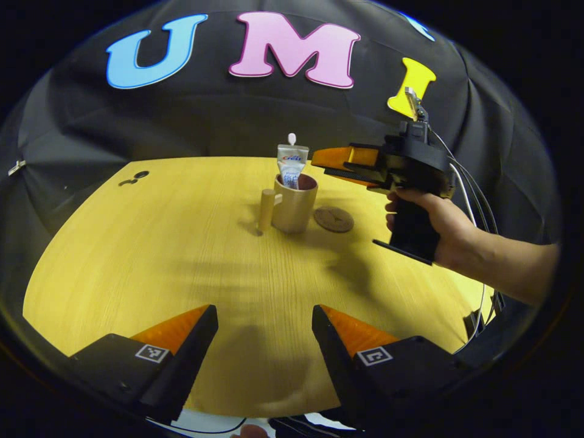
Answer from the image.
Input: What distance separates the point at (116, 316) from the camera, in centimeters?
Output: The depth is 15.8 cm.
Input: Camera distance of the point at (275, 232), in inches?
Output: Approximately 14.3 in.
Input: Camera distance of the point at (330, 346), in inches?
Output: Around 3.7 in.
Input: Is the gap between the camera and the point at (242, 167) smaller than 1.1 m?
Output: Yes.
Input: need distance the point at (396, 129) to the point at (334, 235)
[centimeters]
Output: Around 52.9 cm, point to point.
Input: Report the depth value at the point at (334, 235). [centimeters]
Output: Around 38.5 cm.
